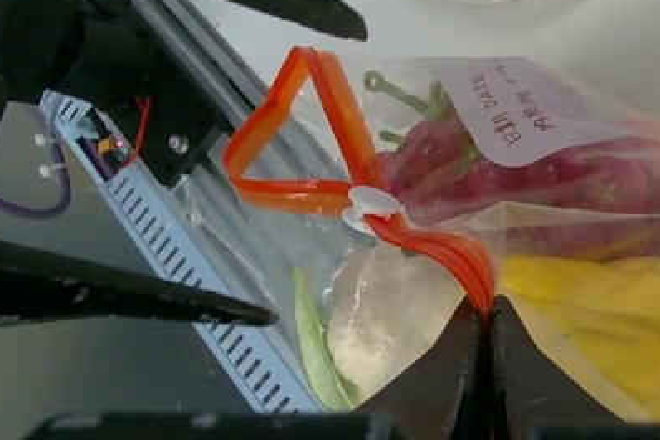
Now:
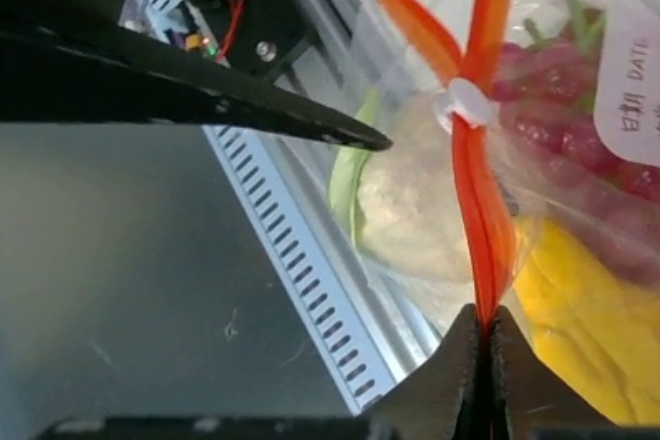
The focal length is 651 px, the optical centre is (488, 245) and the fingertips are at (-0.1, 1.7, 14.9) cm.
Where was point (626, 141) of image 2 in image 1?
[518, 151]
